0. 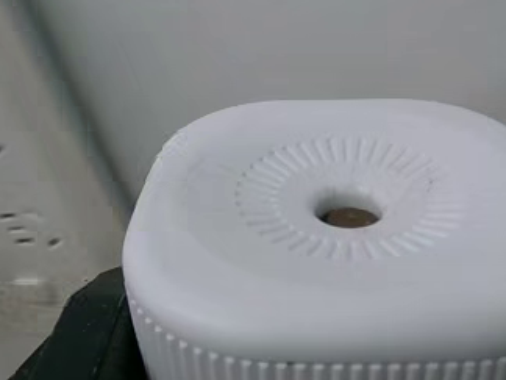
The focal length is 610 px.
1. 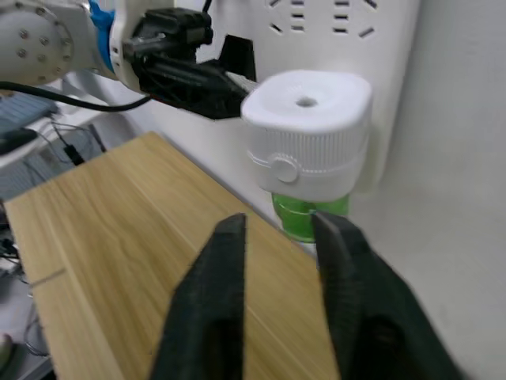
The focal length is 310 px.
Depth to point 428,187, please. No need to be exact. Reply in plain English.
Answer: 22 cm.
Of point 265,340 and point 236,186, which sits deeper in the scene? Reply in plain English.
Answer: point 236,186
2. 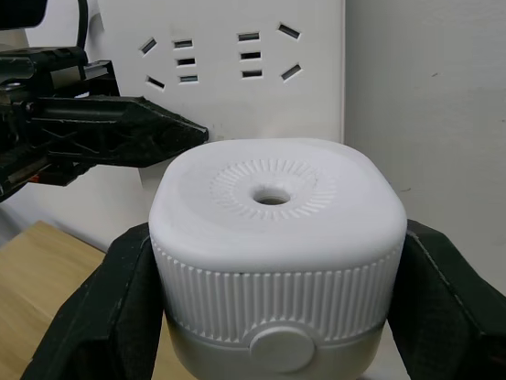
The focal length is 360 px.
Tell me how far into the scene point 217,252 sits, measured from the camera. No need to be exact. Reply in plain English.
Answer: Its depth is about 7 cm.
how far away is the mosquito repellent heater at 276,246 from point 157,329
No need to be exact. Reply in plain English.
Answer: Just about 4 cm.
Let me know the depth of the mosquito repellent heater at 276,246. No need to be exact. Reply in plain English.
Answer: About 7 cm.
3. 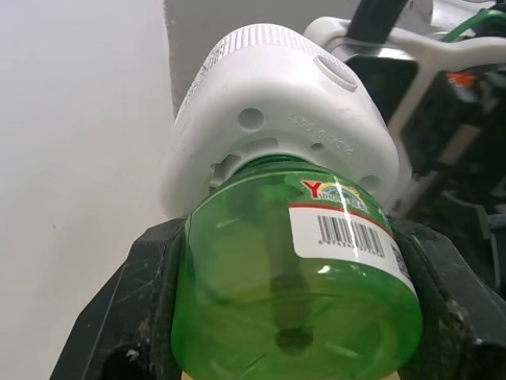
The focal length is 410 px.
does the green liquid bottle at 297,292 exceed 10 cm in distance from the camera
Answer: No.
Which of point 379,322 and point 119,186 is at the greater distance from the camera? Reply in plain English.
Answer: Farther: point 119,186
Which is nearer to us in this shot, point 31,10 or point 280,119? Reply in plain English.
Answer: Point 280,119 is nearer the lens.
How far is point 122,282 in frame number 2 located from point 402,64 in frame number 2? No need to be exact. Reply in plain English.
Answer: It comes to 15 cm.
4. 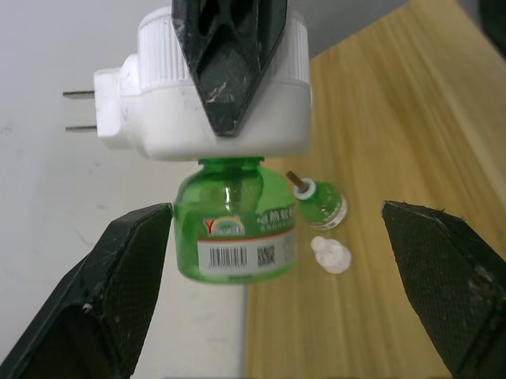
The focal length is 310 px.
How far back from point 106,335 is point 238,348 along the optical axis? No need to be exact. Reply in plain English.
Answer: Just about 24 cm.
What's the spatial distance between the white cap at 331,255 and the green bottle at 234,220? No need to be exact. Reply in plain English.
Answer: Estimated: 21 cm.
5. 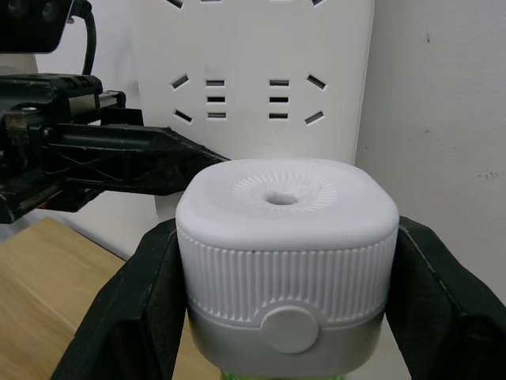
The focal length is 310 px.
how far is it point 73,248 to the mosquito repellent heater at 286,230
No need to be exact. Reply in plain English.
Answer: Best guess: 48 cm.
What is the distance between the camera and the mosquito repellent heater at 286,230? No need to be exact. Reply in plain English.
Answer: Estimated at 6 cm.
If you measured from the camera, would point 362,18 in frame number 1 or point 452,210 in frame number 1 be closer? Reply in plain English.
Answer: point 362,18 in frame number 1
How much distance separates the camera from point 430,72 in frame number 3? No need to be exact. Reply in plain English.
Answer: That's 15 cm.
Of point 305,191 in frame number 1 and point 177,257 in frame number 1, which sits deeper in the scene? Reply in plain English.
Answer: Point 177,257 in frame number 1 is further away.
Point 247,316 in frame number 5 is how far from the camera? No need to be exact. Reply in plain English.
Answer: 7 cm or so.
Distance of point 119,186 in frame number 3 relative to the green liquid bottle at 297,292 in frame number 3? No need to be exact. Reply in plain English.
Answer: Looks like 41 cm.
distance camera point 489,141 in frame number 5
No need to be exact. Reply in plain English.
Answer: Approximately 13 cm.
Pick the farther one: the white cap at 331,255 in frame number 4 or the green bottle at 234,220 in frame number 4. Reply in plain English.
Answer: The white cap is more distant.
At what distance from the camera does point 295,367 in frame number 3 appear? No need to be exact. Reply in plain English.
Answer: 7 cm.
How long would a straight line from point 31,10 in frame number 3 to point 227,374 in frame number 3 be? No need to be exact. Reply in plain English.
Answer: Just about 32 cm.
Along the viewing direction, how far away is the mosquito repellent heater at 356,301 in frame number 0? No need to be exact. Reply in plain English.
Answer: The mosquito repellent heater at 356,301 in frame number 0 sits about 6 cm away.
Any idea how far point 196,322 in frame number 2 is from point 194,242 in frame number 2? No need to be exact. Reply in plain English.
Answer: 2 cm
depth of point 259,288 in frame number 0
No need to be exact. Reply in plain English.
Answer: It's roughly 6 cm from the lens.
